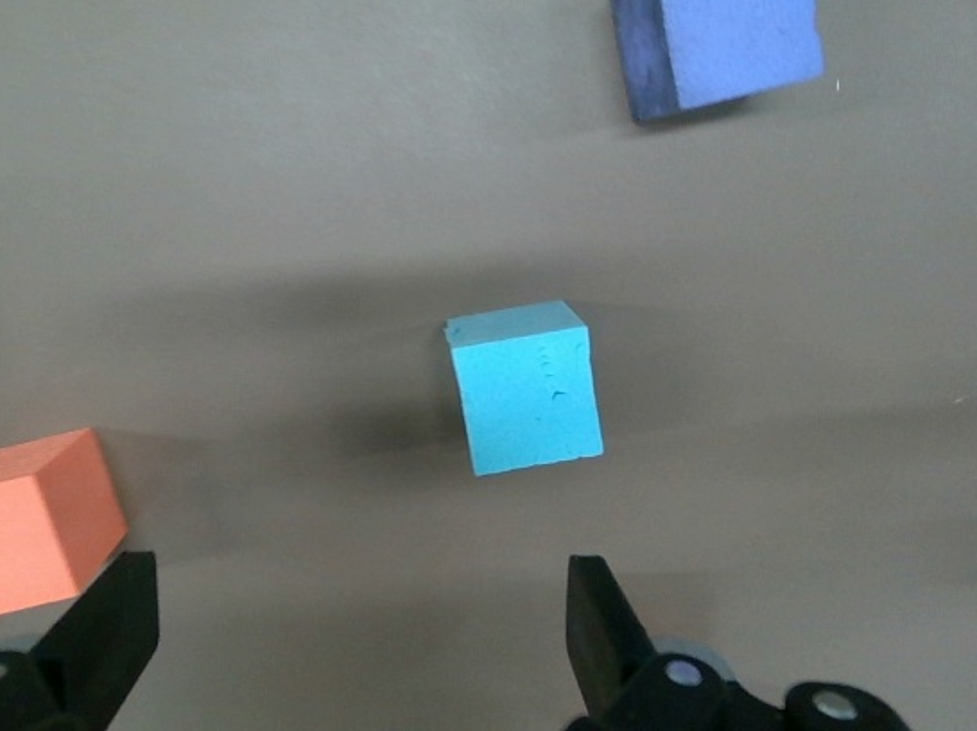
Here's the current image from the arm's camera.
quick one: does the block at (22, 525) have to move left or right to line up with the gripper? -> right
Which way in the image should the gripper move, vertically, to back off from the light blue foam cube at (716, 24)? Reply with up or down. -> down
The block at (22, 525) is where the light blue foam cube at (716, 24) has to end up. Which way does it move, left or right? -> left
